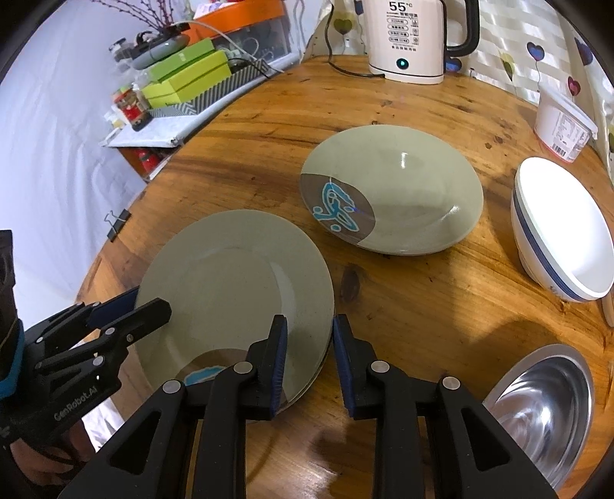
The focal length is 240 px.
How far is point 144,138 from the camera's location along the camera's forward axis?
41.3 cm

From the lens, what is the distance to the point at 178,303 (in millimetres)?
152

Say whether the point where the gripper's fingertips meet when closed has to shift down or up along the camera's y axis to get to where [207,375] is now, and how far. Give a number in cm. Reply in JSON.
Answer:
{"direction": "down", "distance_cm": 3.6}

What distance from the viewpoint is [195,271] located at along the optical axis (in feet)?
0.524

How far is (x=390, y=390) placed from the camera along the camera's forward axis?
6.2 centimetres

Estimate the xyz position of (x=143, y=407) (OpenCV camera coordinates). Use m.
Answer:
(-0.051, 0.046, 0.049)

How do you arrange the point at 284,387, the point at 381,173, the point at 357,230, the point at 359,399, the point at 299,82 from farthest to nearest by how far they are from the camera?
the point at 299,82
the point at 381,173
the point at 357,230
the point at 284,387
the point at 359,399

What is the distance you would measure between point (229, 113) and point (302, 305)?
1.190ft

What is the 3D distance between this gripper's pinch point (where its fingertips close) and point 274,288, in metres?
0.030

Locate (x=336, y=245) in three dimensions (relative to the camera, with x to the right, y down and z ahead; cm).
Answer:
(2.2, -1.1, 16.9)

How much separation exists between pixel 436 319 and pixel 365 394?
0.292 feet

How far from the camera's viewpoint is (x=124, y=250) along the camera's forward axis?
0.229 meters

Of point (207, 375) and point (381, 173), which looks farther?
point (381, 173)

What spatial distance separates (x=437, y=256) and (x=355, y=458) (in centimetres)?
14.3

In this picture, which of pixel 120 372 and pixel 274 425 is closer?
pixel 274 425

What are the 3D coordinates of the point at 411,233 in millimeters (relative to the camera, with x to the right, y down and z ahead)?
(69, -18, 145)

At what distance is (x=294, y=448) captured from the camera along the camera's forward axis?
0.363 ft

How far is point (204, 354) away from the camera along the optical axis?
134 millimetres

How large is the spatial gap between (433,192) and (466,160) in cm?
5.2

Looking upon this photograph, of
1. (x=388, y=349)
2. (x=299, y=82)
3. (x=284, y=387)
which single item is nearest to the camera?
(x=284, y=387)

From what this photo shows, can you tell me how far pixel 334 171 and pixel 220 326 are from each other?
0.148m

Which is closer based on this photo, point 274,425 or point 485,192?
point 274,425

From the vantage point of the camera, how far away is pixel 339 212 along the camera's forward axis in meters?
0.162

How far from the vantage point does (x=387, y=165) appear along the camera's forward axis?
184 millimetres

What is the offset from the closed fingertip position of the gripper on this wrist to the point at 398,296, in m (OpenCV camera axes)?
(0.058, -0.013, 0.013)

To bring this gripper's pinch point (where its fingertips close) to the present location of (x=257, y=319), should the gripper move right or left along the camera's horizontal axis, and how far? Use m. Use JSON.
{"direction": "left", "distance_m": 0.030}

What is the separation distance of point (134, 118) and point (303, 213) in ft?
2.135
